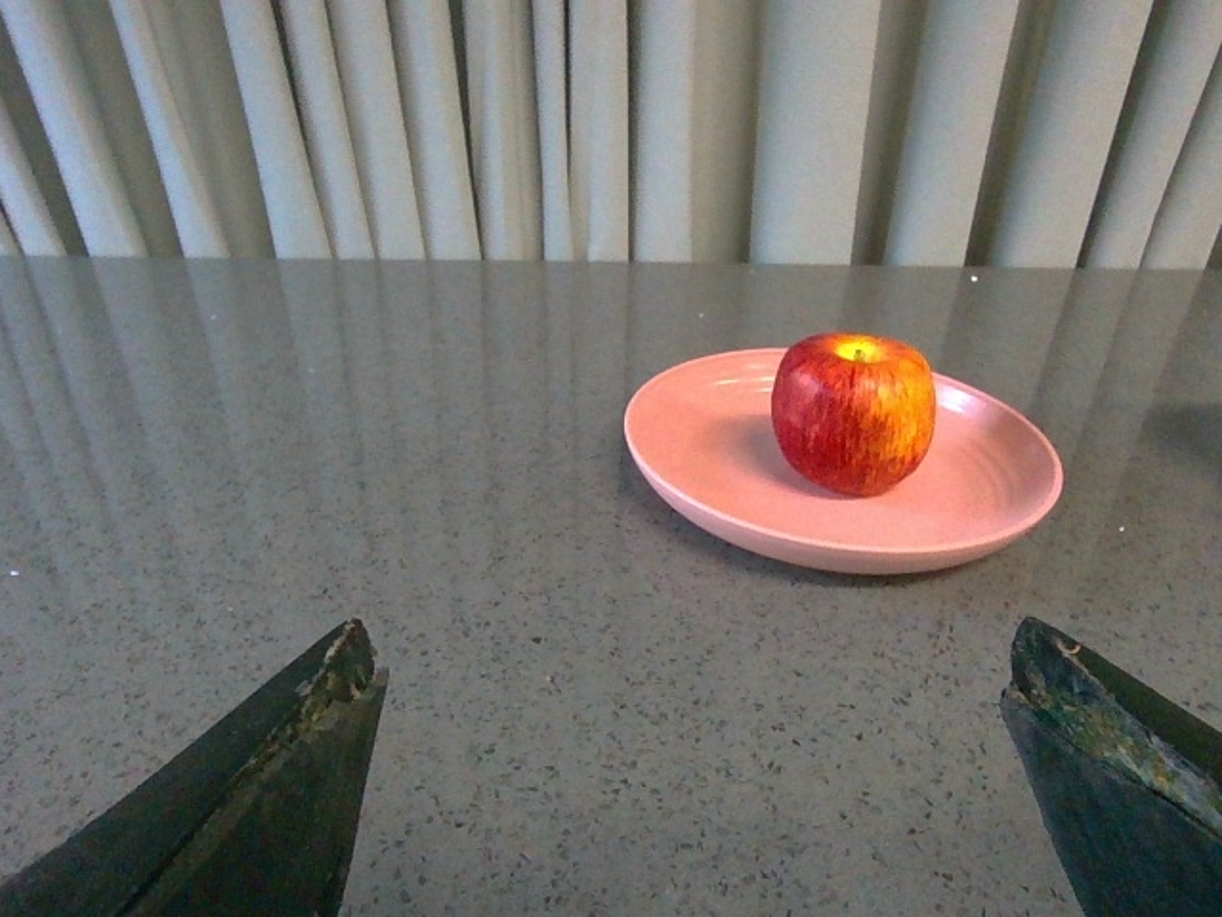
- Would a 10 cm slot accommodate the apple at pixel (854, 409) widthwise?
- yes
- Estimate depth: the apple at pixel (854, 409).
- approximately 0.309 m
